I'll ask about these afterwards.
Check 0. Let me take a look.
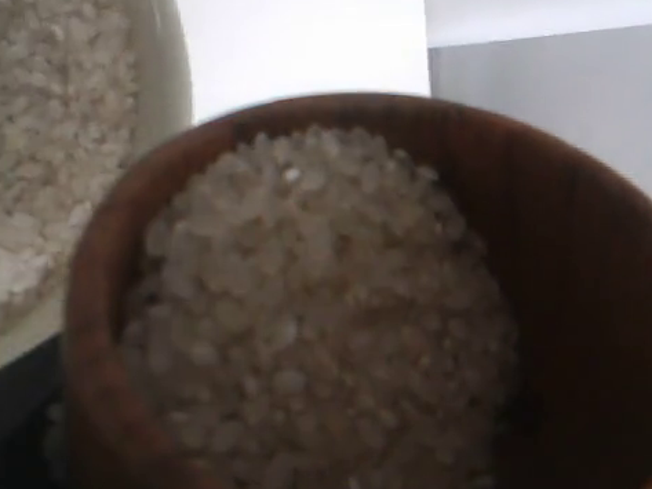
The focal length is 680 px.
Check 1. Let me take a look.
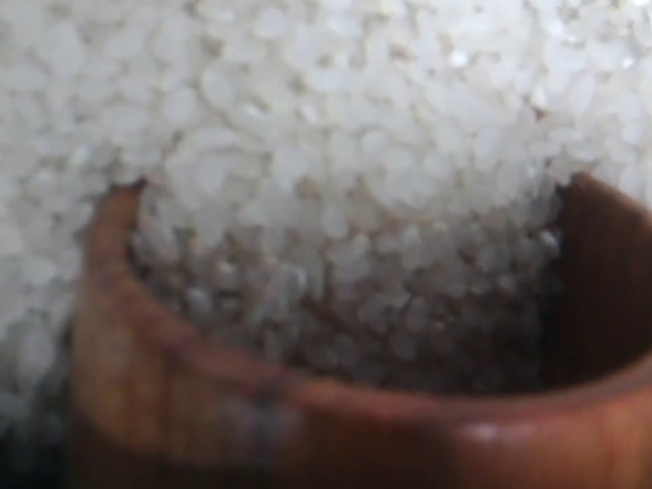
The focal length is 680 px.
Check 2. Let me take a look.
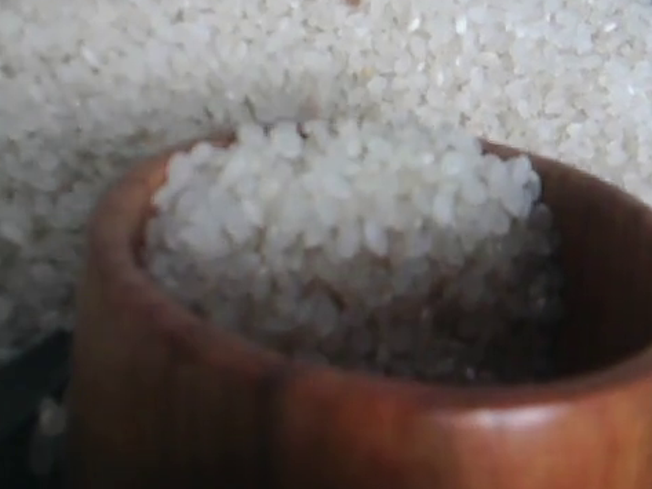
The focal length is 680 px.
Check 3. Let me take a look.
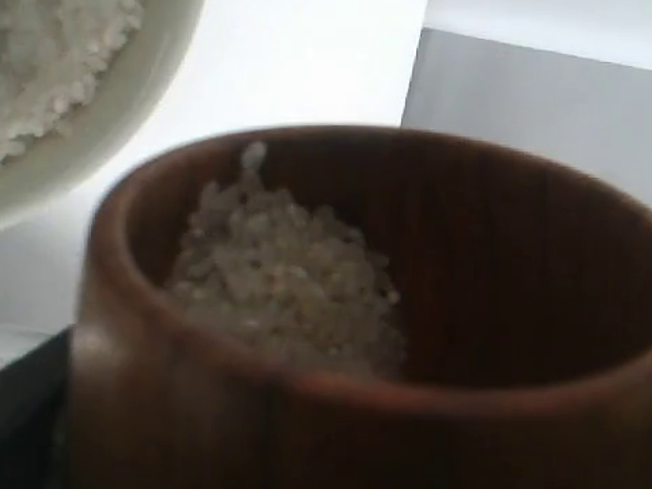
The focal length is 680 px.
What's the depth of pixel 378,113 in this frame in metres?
0.344
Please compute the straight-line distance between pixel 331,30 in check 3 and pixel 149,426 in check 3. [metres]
0.248
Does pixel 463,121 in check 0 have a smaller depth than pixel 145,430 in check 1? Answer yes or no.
No
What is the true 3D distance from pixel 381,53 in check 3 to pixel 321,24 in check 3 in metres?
0.053
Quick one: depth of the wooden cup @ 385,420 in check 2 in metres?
0.057
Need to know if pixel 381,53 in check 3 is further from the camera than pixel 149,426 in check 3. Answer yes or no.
Yes
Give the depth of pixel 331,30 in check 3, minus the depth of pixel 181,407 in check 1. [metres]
0.226
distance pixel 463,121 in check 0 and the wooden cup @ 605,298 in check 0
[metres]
0.034
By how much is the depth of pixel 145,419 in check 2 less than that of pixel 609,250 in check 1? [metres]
0.032
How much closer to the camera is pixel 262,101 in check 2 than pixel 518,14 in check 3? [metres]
0.205
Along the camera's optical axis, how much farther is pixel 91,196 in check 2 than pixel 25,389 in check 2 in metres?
0.024
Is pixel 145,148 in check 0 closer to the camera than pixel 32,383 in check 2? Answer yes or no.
No
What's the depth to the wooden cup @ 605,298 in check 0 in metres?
0.097
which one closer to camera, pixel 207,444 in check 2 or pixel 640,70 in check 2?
pixel 207,444 in check 2
